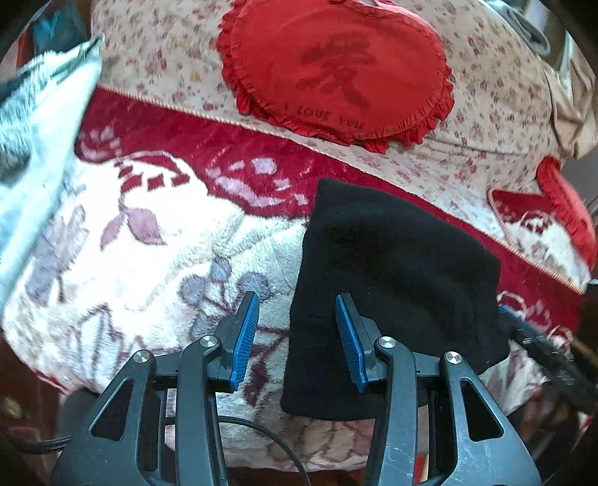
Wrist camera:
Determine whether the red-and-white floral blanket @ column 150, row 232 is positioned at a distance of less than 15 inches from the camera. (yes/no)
Yes
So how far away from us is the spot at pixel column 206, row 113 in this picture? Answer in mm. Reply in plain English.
The distance from the camera to the spot at pixel column 206, row 113 is 358 millimeters.
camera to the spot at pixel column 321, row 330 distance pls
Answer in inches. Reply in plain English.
The spot at pixel column 321, row 330 lies at roughly 5.0 inches from the camera.
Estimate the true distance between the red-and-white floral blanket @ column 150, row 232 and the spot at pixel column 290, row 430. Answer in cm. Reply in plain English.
The distance from the red-and-white floral blanket @ column 150, row 232 to the spot at pixel column 290, row 430 is 20.5 centimeters.
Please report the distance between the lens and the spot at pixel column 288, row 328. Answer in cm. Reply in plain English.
From the lens, the spot at pixel column 288, row 328 is about 16.5 centimeters away.
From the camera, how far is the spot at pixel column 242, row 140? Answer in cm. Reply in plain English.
The spot at pixel column 242, row 140 is at a depth of 25.7 centimeters.
